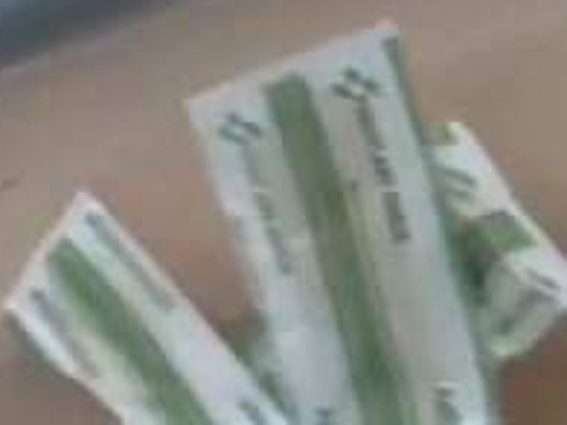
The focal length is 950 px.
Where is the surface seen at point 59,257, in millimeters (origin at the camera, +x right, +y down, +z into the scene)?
(-45, 9, 188)

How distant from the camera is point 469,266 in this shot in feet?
0.50

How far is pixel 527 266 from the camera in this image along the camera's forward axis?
5.90 inches

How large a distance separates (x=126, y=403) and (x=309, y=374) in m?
0.04

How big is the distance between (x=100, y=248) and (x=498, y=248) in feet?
0.24

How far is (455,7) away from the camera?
0.17 meters

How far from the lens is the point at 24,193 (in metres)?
0.20

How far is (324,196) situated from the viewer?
0.515 ft

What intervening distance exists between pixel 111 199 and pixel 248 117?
0.05 metres

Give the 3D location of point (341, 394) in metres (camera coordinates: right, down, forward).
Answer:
(0.009, 0.030, 0.159)

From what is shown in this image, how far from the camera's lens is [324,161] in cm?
15.6

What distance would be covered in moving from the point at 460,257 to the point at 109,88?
83 mm

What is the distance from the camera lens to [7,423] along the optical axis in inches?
7.66

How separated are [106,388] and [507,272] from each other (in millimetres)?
75

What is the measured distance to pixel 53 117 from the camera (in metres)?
0.20

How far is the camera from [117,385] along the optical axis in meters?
0.17

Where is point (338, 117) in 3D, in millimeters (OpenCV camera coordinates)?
(8, -14, 155)
